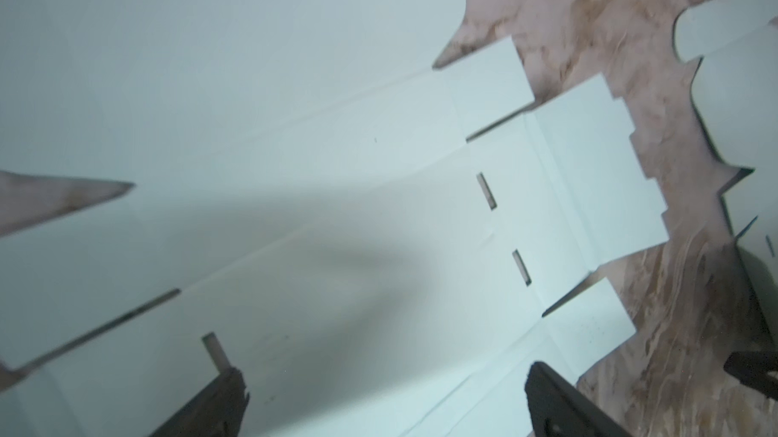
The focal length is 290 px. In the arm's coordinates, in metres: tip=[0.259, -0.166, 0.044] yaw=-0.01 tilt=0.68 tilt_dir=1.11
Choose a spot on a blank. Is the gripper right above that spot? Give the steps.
Blank: pixel (334, 173)
Where the gripper would land: (353, 353)
Offset right in the picture ~ -0.011 m
Offset up in the picture ~ 0.076 m
Picture right, in the arm's axes = (cos(yaw), sin(yaw)) = (cos(-0.01), sin(-0.01)) = (1.000, -0.010)
Picture up, in the arm's axes = (-sin(yaw), cos(yaw)) = (0.010, 1.000)
Move = offset right * picture right + offset up * picture up = -0.011 * (1.000, -0.010) + 0.076 * (0.010, 1.000) = (-0.010, 0.076) m
New position = tip + move = (0.259, -0.166) + (-0.010, 0.076) = (0.249, -0.090) m
Length of the move = sqrt((-0.010)**2 + 0.076**2) = 0.077 m
Lined up (within 0.02 m)? 0.077 >= 0.02, so no
